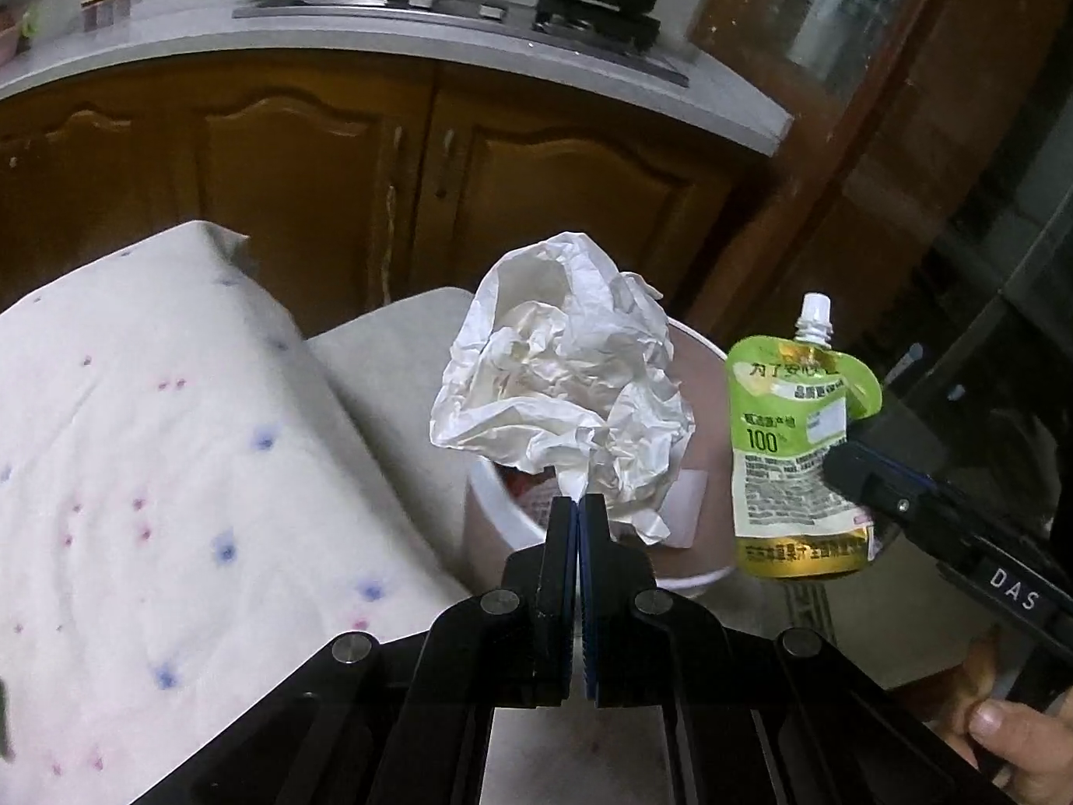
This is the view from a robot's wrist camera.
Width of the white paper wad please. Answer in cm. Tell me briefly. Close to 7.6 cm.
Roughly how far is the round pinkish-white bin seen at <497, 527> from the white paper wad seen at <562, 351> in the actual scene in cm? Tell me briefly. Looks like 13.7 cm.
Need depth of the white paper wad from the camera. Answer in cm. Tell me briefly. Estimated at 13.5 cm.
